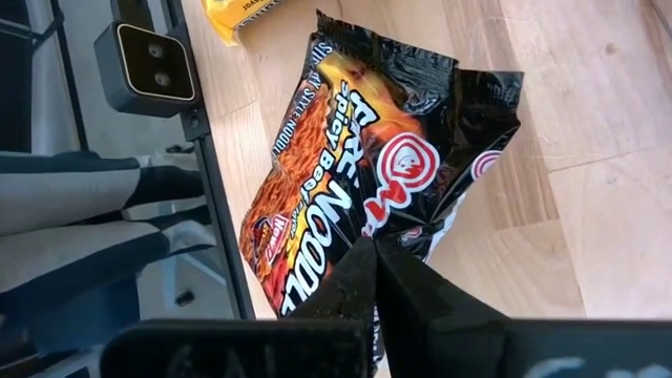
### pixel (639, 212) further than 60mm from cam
yes

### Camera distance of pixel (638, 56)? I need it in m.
0.129m

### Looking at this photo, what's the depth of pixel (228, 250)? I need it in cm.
23.4cm

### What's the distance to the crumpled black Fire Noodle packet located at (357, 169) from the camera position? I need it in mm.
122mm

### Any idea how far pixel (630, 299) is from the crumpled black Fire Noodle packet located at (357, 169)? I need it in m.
0.123m

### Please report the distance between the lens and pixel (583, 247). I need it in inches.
5.6in

